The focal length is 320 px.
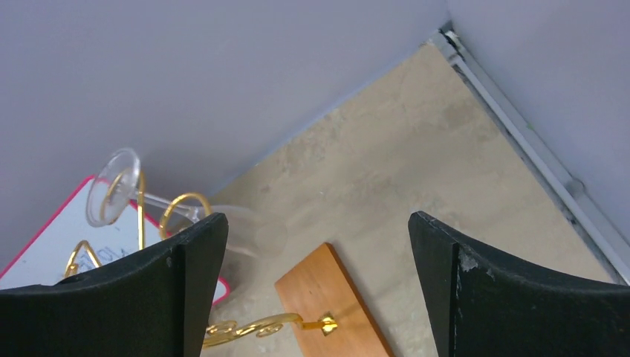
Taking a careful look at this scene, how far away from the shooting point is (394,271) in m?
0.46

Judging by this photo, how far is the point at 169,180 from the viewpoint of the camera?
65.7cm

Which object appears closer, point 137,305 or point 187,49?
point 137,305

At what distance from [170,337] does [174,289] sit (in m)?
0.01

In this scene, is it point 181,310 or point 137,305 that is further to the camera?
point 181,310

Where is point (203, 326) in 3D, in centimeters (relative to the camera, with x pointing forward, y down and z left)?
(11.9, 5.3, 4.4)

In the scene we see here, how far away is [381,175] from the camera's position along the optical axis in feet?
1.71

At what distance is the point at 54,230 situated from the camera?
0.55 meters

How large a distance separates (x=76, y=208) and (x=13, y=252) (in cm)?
35.5

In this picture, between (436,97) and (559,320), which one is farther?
(436,97)

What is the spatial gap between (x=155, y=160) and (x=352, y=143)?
1.202ft

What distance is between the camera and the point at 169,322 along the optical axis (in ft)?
0.30

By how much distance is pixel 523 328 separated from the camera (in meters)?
0.07

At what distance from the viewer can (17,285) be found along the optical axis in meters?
0.61

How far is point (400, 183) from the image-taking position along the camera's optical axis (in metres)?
0.50

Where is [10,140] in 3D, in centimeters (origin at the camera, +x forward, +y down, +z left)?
(47.4, -6.5, 46.1)

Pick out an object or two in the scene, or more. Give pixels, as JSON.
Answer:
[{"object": "glass", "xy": [249, 227]}]

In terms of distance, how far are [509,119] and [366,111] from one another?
225mm
